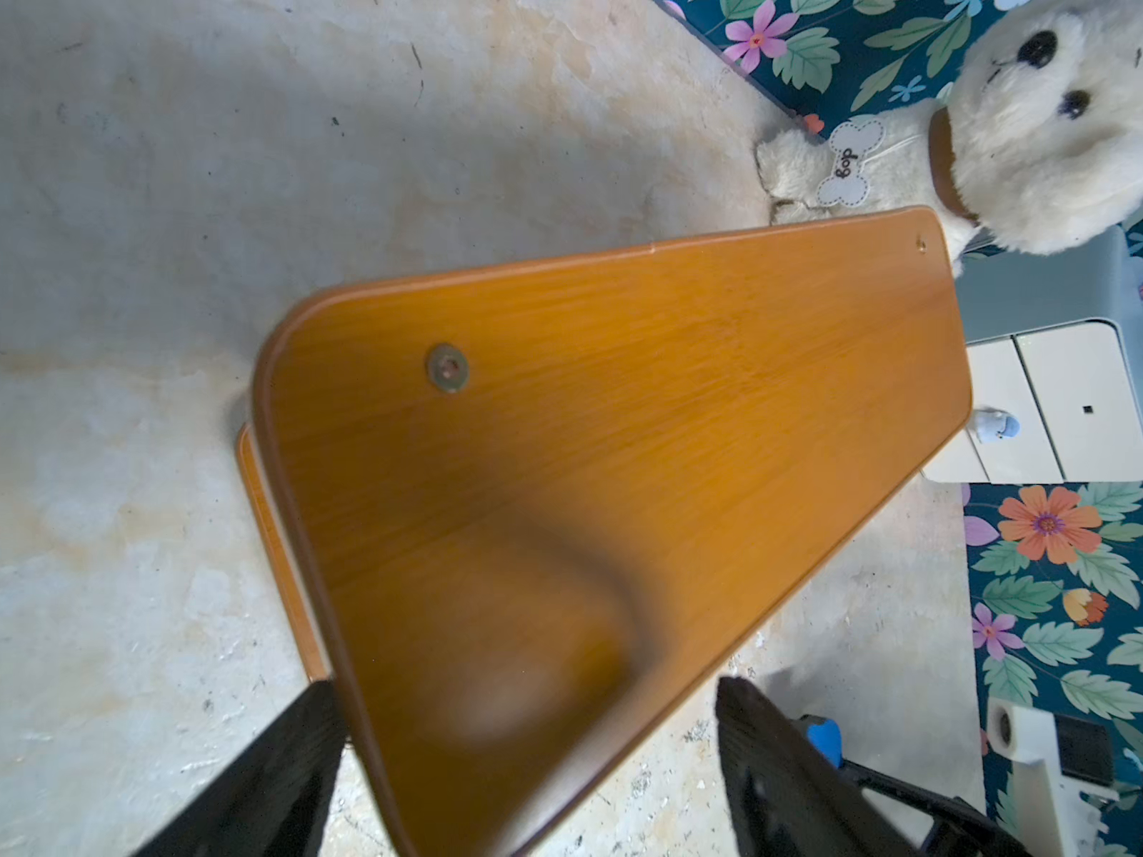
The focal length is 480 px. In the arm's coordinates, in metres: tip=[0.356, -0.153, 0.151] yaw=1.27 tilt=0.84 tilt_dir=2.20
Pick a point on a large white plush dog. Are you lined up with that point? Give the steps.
Large white plush dog: pixel (1044, 150)
Spot straight below the gripper: (539, 702)
Error right in the picture ≈ 0.333 m
Error up in the picture ≈ 0.234 m
Picture right, in the arm's axes = (cos(yaw), sin(yaw)) = (cos(1.27), sin(1.27)) = (0.296, 0.955)
Picture up, in the arm's axes = (-sin(yaw), cos(yaw)) = (-0.955, 0.296)
Move = error right × picture right + error up × picture up = 0.333 × (0.296, 0.955) + 0.234 × (-0.955, 0.296) = (-0.125, 0.387) m
Goal = tip + move = (0.356, -0.153) + (-0.125, 0.387) = (0.231, 0.234) m
Distance to move = √((-0.125)² + 0.387²) = 0.407 m
Lined up (within 0.02 m)? 0.407 ≥ 0.02, so no
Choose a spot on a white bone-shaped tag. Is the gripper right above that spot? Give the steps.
White bone-shaped tag: pixel (844, 188)
Spot straight below the gripper: (539, 702)
Error right in the picture ≈ 0.324 m
Error up in the picture ≈ 0.268 m
Picture right, in the arm's axes = (cos(yaw), sin(yaw)) = (cos(1.27), sin(1.27)) = (0.296, 0.955)
Picture up, in the arm's axes = (-sin(yaw), cos(yaw)) = (-0.955, 0.296)
Move = error right × picture right + error up × picture up = 0.324 × (0.296, 0.955) + 0.268 × (-0.955, 0.296) = (-0.160, 0.389) m
Goal = tip + move = (0.356, -0.153) + (-0.160, 0.389) = (0.196, 0.236) m
Distance to move = √((-0.160)² + 0.389²) = 0.421 m
Lined up (within 0.02 m)? 0.421 ≥ 0.02, so no
